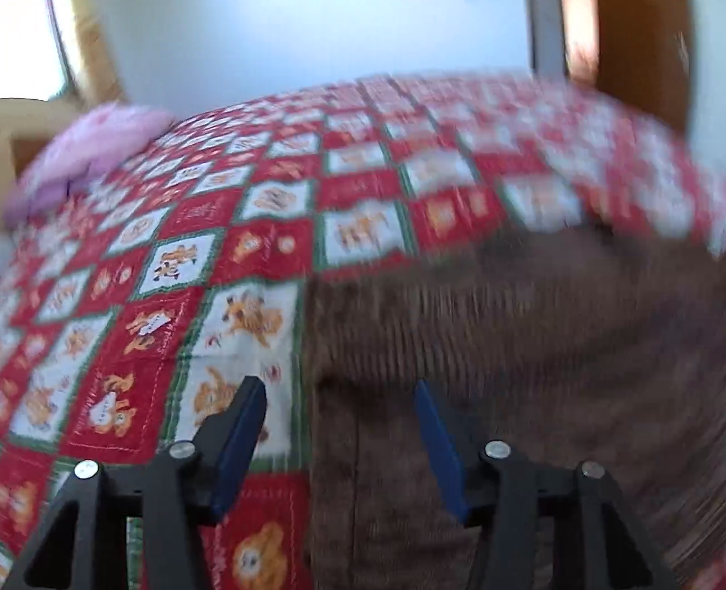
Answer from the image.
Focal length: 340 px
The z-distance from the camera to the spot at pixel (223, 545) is 12.3 cm.
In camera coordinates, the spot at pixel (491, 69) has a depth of 169.6 cm.
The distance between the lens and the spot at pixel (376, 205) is 33.3 cm.
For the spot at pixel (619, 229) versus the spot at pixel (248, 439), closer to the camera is the spot at pixel (248, 439).
